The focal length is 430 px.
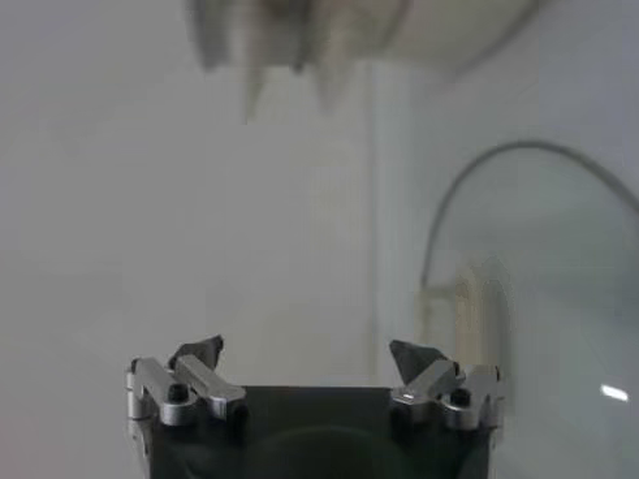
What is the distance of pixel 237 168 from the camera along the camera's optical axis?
2.008ft

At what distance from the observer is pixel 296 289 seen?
0.626 meters

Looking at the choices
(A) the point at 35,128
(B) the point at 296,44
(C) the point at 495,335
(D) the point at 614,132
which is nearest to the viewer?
(D) the point at 614,132

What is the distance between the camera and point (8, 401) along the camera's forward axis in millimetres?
570

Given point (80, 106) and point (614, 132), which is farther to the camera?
point (80, 106)

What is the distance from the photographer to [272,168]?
61.9cm

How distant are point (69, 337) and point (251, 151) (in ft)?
1.217

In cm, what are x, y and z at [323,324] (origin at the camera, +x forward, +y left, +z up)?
(63.2, -0.5, -12.5)

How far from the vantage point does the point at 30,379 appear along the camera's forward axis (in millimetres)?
574

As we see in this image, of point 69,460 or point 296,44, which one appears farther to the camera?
point 69,460

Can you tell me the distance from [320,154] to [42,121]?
39.5cm

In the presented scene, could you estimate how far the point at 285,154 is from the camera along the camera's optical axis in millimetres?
622

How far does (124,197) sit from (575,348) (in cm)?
55.3

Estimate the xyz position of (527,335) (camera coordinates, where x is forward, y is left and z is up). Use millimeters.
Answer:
(308, -145, -67)

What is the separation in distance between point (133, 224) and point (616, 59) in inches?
21.95

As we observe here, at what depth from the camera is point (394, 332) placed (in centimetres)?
56.2

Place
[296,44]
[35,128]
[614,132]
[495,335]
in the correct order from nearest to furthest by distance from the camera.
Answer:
[614,132] < [296,44] < [495,335] < [35,128]

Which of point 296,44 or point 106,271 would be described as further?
point 106,271

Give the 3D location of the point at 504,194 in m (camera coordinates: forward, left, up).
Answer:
(0.328, -0.137, 0.034)

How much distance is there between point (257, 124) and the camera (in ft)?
2.018

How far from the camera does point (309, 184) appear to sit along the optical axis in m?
0.627

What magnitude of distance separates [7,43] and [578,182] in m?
0.693

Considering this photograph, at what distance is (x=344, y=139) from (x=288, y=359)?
33.2cm
